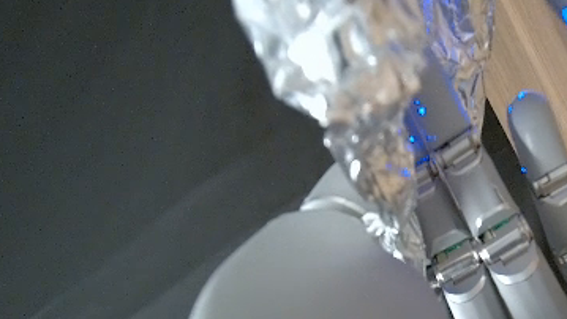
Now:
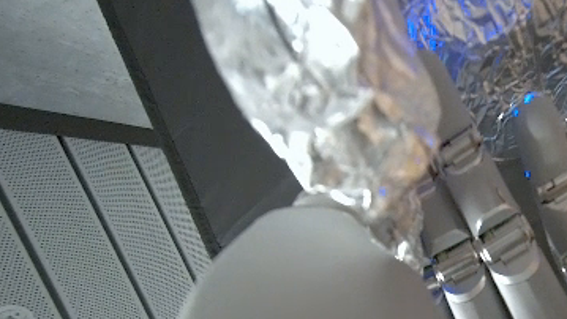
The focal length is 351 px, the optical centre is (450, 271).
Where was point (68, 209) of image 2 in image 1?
out of view
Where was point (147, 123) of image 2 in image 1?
out of view
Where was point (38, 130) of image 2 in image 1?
out of view
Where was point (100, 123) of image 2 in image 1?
out of view
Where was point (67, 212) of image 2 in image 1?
out of view
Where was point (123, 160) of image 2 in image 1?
out of view
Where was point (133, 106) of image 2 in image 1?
out of view
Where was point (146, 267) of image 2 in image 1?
out of view
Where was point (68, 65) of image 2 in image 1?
out of view
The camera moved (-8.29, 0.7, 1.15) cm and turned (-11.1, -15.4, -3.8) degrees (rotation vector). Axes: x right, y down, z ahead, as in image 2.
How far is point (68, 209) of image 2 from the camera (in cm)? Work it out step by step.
In image 1: out of view, so can't triangulate
Depth by eye ≈ 102.8 cm
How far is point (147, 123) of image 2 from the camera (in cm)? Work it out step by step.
In image 1: out of view, so can't triangulate
Depth by eye ≈ 135.5 cm
